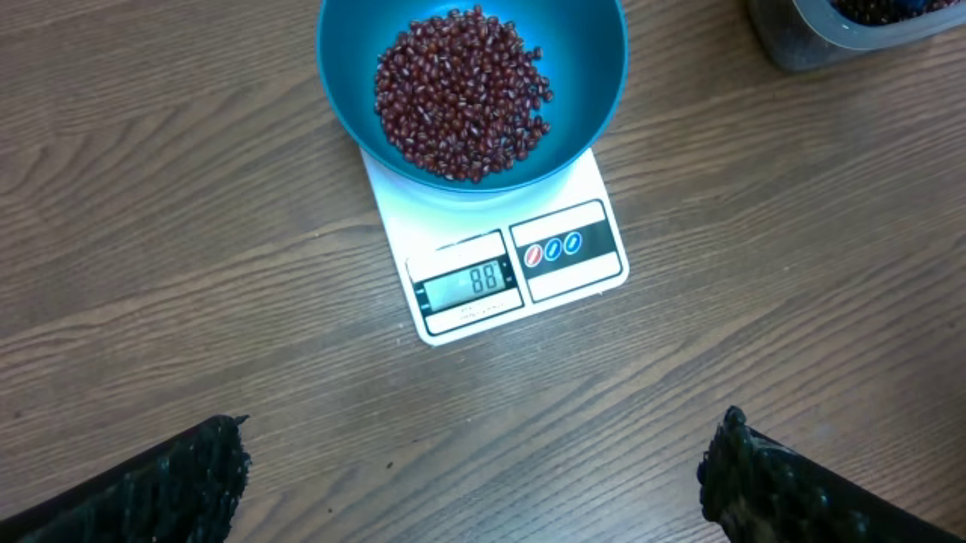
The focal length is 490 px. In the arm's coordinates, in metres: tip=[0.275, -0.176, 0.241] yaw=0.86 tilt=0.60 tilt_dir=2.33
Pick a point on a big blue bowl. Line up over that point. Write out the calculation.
Big blue bowl: at (575, 27)
Going straight down, the gripper lands at: (457, 372)
Offset right in the picture: about 0.067 m
Offset up in the picture: about 0.213 m
Picture right, in the arm's axes = (cos(yaw), sin(yaw)) = (cos(0.86), sin(0.86)) = (0.652, 0.758)
Picture up, in the arm's axes = (-sin(yaw), cos(yaw)) = (-0.758, 0.652)
Move = offset right * picture right + offset up * picture up = 0.067 * (0.652, 0.758) + 0.213 * (-0.758, 0.652) = (-0.118, 0.190) m
New position = tip + move = (0.275, -0.176) + (-0.118, 0.190) = (0.157, 0.014) m
Length of the move = sqrt((-0.118)^2 + 0.190^2) = 0.224 m
Already lined up (within 0.02 m)? 0.224 >= 0.02, so no
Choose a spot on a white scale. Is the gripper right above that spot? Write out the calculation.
White scale: at (507, 254)
Going straight down, the gripper lands at: (457, 372)
Offset right in the picture: about 0.031 m
Offset up in the picture: about 0.080 m
Picture right, in the arm's axes = (cos(yaw), sin(yaw)) = (cos(0.86), sin(0.86)) = (0.652, 0.758)
Picture up, in the arm's axes = (-sin(yaw), cos(yaw)) = (-0.758, 0.652)
Move = offset right * picture right + offset up * picture up = 0.031 * (0.652, 0.758) + 0.080 * (-0.758, 0.652) = (-0.040, 0.076) m
New position = tip + move = (0.275, -0.176) + (-0.040, 0.076) = (0.235, -0.100) m
Length of the move = sqrt((-0.040)^2 + 0.076^2) = 0.086 m
Lined up (within 0.02 m)? 0.086 >= 0.02, so no
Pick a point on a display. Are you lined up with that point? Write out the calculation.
Display: at (474, 281)
Going straight down, the gripper lands at: (457, 372)
Offset right in the picture: about 0.010 m
Offset up in the picture: about 0.061 m
Picture right, in the arm's axes = (cos(yaw), sin(yaw)) = (cos(0.86), sin(0.86)) = (0.652, 0.758)
Picture up, in the arm's axes = (-sin(yaw), cos(yaw)) = (-0.758, 0.652)
Move = offset right * picture right + offset up * picture up = 0.010 * (0.652, 0.758) + 0.061 * (-0.758, 0.652) = (-0.040, 0.047) m
New position = tip + move = (0.275, -0.176) + (-0.040, 0.047) = (0.235, -0.129) m
Length of the move = sqrt((-0.040)^2 + 0.047^2) = 0.062 m
Lined up (within 0.02 m)? 0.062 >= 0.02, so no
